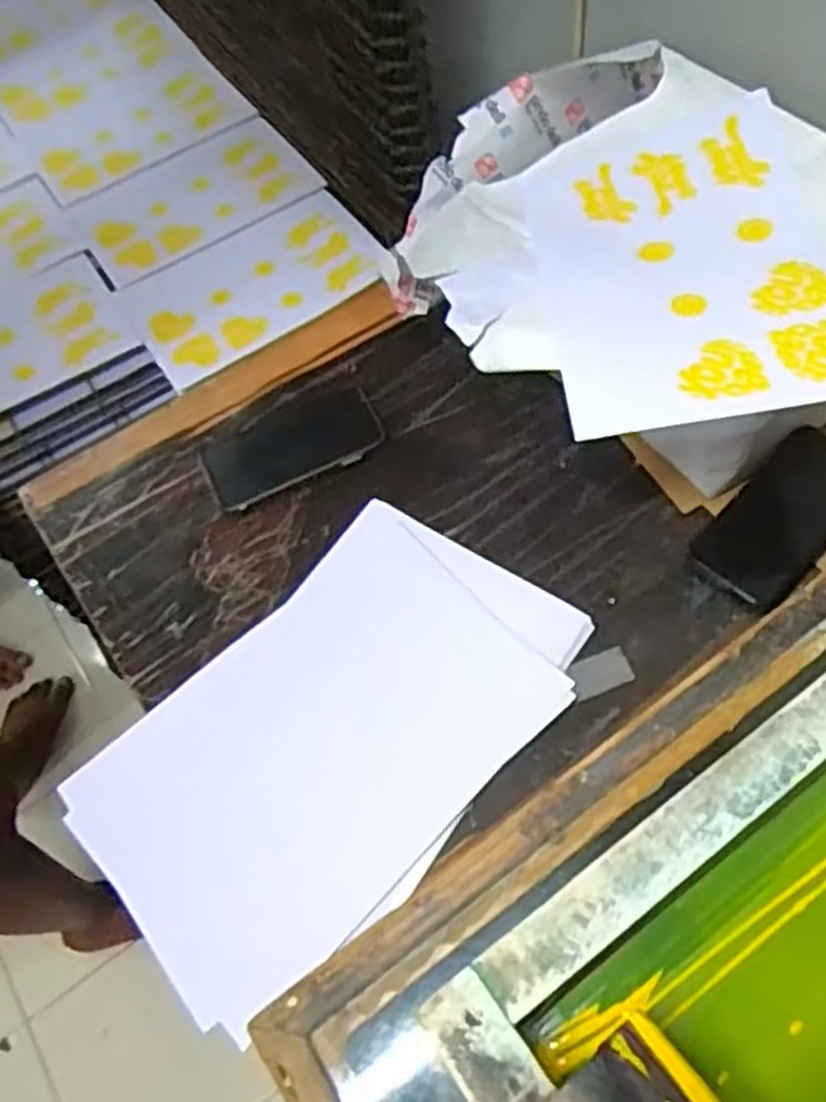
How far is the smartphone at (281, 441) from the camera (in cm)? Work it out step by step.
Edge pixels: (209, 483), (374, 409)
Actual span across the line of sight ≈ 16.5 cm
Span in the image = √((374 − 209)² + (483 − 409)²) = 181 px
Focal length ≈ 870 px
Depth = focal length × actual span ÷ span in the image = 870 × 16.5 ÷ 181 = 79.3 cm
